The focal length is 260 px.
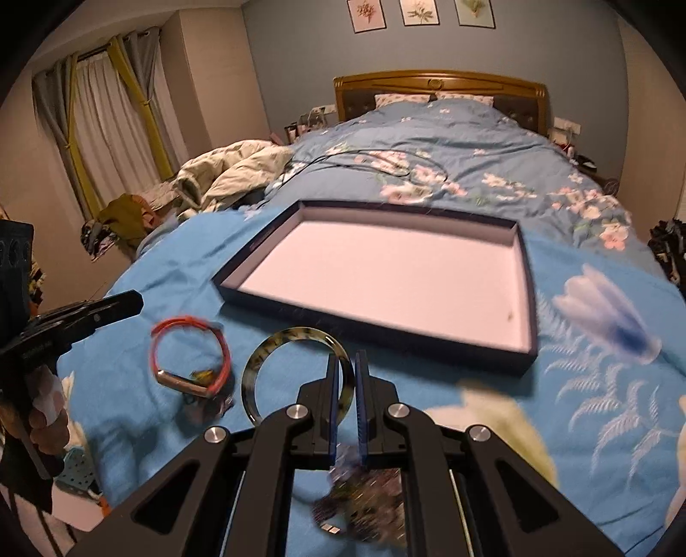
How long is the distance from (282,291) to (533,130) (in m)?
2.235

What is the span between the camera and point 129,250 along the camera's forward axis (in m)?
1.483

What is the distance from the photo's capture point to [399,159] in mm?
748

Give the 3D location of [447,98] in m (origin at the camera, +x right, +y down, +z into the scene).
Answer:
(0.757, -1.460, 1.413)

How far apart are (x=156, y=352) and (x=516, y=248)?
41.4 cm

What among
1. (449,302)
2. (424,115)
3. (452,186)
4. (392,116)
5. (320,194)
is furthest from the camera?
(392,116)

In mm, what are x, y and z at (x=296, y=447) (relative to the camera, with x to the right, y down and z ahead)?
(-14, 44, 68)

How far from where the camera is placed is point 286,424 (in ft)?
0.235

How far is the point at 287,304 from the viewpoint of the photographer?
0.691 ft

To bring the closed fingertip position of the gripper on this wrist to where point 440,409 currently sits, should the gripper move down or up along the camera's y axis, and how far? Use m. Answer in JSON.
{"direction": "down", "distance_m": 0.039}

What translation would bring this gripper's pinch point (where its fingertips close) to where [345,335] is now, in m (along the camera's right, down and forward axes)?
(-0.001, -0.006, 0.077)

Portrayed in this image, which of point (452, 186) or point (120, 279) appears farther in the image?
point (452, 186)

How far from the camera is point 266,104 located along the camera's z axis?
7.399ft

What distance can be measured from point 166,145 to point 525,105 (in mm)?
3141

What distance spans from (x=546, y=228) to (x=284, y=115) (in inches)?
110.47

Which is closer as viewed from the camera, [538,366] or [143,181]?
[538,366]

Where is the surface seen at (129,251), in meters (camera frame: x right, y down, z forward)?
(-1.635, -0.347, 1.480)

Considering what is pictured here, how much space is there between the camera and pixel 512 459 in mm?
50

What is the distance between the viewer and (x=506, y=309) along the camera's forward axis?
203mm

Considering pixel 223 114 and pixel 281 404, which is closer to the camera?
pixel 281 404

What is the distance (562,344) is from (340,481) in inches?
8.02

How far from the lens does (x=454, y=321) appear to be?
205 mm

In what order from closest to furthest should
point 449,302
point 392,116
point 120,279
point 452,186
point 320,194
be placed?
point 449,302 < point 120,279 < point 320,194 < point 452,186 < point 392,116

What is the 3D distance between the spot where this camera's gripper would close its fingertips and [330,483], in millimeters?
79

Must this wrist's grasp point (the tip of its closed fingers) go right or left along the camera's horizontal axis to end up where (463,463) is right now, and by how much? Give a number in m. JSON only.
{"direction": "right", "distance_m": 0.035}

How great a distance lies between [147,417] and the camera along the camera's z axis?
0.172m

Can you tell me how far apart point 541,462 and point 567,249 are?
263 mm
